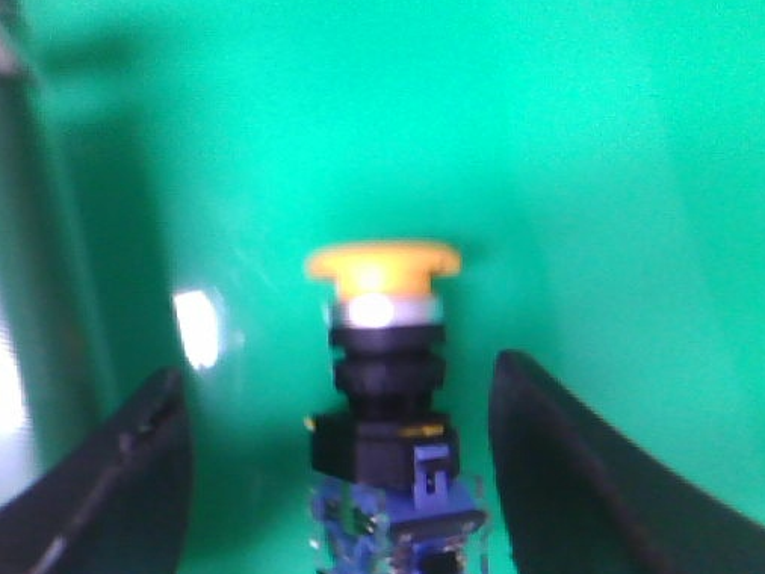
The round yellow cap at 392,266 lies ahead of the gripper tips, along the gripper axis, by 49 millimetres.
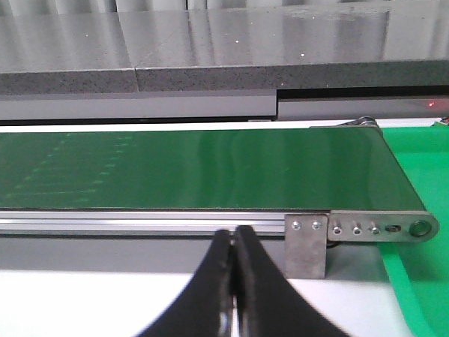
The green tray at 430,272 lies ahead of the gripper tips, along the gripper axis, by 163 millimetres.
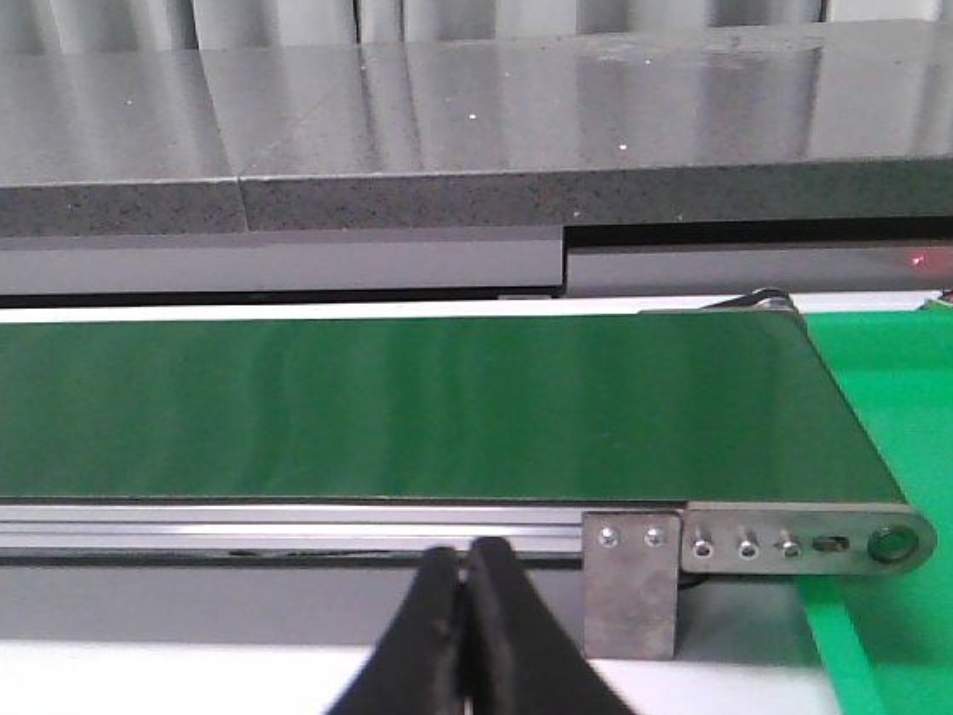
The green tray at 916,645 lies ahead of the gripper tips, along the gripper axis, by 162 millimetres.
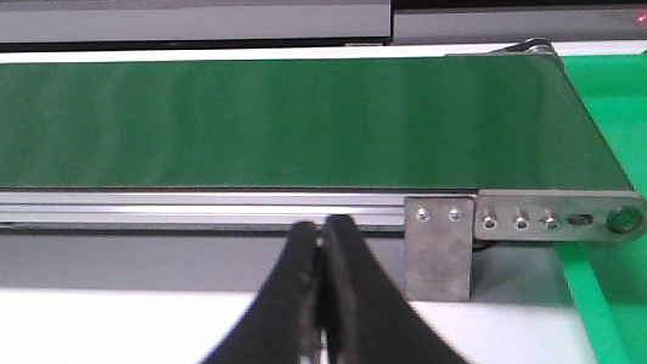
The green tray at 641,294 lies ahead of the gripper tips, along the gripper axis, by 162 millimetres.
